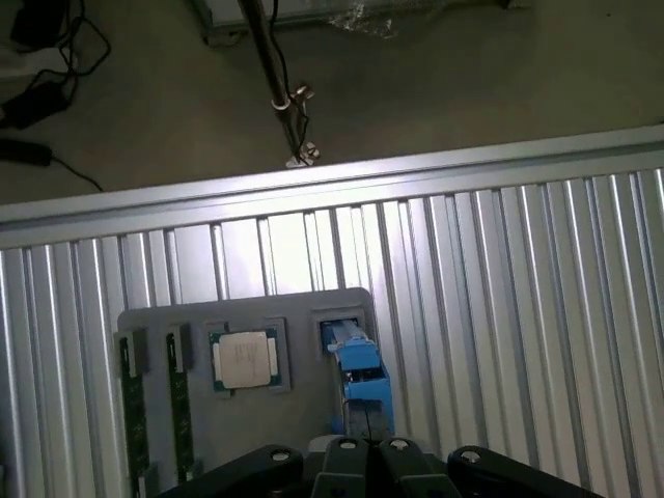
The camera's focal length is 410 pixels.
Prompt: How far away does point x=287, y=274 sit from the point where this was shot? Tell me briefly.
Response: It's about 33.9 cm away.

Prompt: distance camera the small square silver CPU chip @ x=246, y=360
Tell me briefly. If something is missing from the image, reply "NOT_FOUND".
Response: Depth: 31.3 cm.

Prompt: Work out how far the holder @ x=301, y=436 is from the camera's viewpoint. Tell me briefly. If something is missing from the image, reply "NOT_FOUND".
Response: Around 32.3 cm.

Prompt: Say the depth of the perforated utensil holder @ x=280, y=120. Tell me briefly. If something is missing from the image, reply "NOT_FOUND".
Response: NOT_FOUND

Prompt: Give me the range from the camera to point x=62, y=130. Tell me briefly.
Response: The camera is 118.0 cm from point x=62, y=130.

